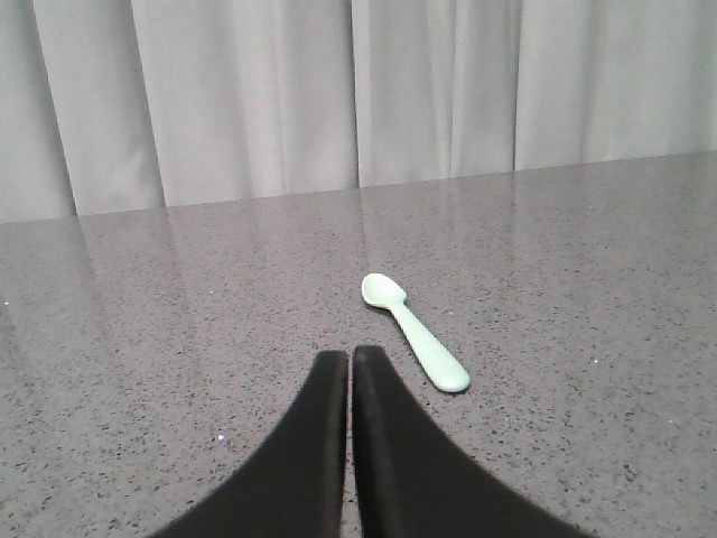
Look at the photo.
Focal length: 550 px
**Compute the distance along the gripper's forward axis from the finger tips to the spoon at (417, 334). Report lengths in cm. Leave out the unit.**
22.4

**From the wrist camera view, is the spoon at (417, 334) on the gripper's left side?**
no

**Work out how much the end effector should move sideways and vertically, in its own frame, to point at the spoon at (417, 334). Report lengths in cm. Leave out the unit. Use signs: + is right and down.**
[5.2, 12.2]

